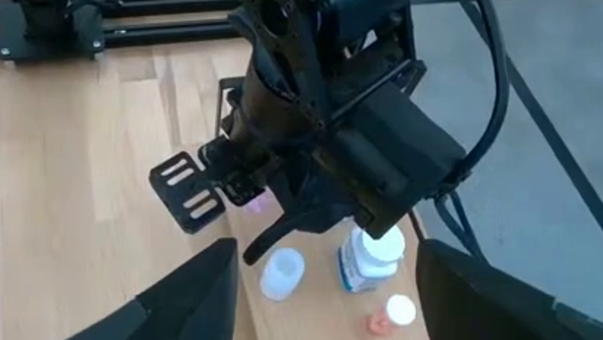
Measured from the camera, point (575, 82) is 215.3 cm away.
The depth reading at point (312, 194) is 31.8 cm.
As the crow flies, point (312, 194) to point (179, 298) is 24.8 cm.
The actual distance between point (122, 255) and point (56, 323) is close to 8.9 cm.
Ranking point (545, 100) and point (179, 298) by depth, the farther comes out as point (545, 100).
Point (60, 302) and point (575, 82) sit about 230.2 cm from each other.
